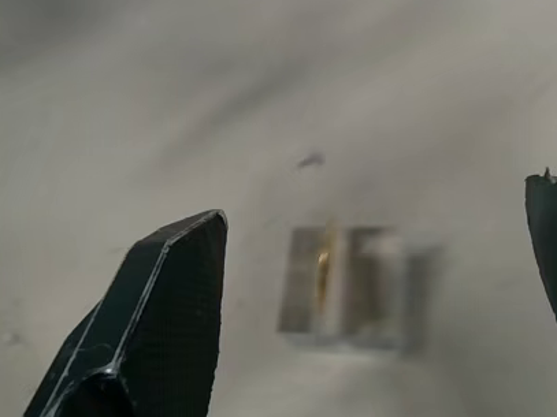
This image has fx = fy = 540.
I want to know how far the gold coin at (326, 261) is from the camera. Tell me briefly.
Close to 6.3 in.

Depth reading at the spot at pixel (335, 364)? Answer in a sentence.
That's 5.6 in.

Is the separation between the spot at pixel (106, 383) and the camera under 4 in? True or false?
true

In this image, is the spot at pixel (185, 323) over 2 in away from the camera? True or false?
true

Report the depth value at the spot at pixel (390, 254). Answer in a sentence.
I'd estimate 6.2 in.

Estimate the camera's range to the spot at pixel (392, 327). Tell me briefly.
About 5.7 in.

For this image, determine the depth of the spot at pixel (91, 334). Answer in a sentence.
It's about 2.6 in away.

